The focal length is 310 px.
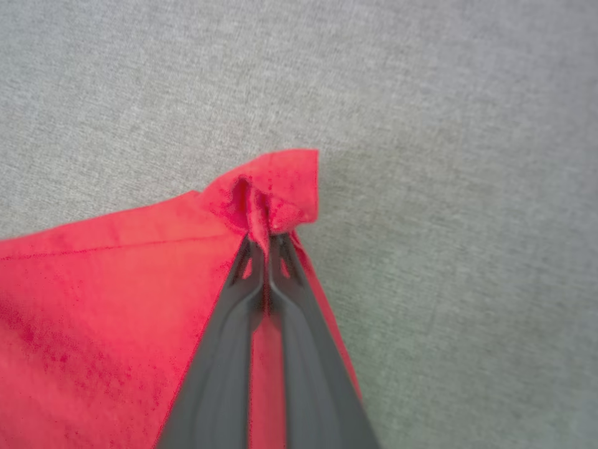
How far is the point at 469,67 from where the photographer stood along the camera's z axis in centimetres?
14.5

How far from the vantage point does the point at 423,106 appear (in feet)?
0.47

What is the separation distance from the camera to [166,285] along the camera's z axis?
0.435ft

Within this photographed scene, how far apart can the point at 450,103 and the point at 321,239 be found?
3.28 inches

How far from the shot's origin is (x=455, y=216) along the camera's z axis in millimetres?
137

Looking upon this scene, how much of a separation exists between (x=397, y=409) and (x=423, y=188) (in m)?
0.09

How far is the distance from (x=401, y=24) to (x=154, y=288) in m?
0.17

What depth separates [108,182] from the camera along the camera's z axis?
13.6 centimetres

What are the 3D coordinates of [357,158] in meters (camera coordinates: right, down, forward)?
(0.025, -0.029, 0.138)

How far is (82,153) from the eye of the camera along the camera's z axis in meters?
0.14

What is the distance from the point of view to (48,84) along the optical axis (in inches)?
5.57

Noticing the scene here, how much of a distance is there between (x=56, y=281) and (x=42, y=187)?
0.158 ft

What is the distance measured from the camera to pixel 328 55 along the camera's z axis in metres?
0.14

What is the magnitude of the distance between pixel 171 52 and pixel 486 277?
17.8cm

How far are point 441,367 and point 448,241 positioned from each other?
0.171ft

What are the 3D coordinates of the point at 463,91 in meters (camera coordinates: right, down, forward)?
(0.073, -0.060, 0.143)

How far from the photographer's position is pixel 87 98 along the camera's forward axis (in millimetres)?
141

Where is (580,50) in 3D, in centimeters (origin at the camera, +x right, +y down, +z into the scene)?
(13.1, -8.1, 14.8)
